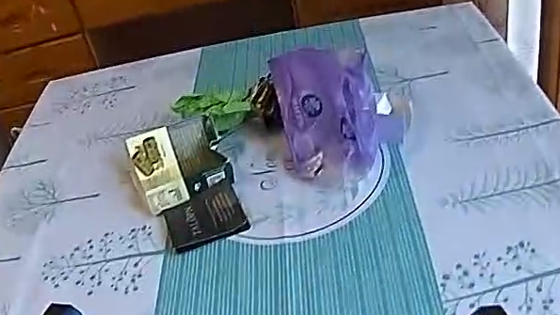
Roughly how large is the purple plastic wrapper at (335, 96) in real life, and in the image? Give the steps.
Actual size ≈ 12.1 cm
Edge pixels: (324, 49), (353, 173)
Apparent size = sqrt((353 - 324)^2 + (173 - 49)^2) = 127 px
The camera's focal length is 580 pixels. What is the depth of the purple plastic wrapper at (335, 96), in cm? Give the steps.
Distance = focal length * actual size / apparent size = 580 * 12.1 / 127 = 55.3 cm
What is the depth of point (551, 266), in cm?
42.2
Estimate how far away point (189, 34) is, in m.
1.321
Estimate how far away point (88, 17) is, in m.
1.289
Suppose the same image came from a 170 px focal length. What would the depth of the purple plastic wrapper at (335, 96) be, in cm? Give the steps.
Distance = focal length * actual size / apparent size = 170 * 12.1 / 127 = 16.2 cm
